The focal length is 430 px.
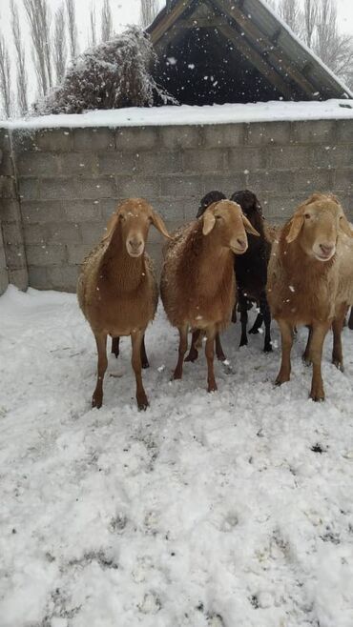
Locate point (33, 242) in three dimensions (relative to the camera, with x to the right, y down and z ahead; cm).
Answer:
(-191, -95, 580)

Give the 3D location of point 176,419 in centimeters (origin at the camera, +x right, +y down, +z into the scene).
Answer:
(0, 83, 336)

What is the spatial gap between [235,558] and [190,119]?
4910 mm

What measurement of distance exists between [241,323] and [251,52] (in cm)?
543

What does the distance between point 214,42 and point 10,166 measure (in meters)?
4.81

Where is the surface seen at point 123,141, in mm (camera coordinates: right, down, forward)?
(-669, -2176, 5465)

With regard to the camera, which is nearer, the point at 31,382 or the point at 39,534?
the point at 39,534

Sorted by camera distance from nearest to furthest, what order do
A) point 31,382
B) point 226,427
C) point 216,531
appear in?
point 216,531 < point 226,427 < point 31,382

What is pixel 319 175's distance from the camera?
554 centimetres

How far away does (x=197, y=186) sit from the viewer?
5629 millimetres

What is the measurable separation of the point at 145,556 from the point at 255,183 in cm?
465

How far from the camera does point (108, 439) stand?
313 centimetres

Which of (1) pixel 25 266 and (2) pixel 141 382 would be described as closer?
(2) pixel 141 382

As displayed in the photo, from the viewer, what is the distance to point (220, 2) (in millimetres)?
7109

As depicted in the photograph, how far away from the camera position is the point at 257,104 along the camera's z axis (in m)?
7.47

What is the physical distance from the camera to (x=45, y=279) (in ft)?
19.5

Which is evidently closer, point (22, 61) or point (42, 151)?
point (42, 151)

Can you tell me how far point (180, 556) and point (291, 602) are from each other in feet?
1.81

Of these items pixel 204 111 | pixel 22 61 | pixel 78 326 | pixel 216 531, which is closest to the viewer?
pixel 216 531

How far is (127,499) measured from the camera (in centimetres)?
257

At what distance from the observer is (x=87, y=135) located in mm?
5441

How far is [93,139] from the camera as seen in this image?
546 cm

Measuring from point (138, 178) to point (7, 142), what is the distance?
167 cm
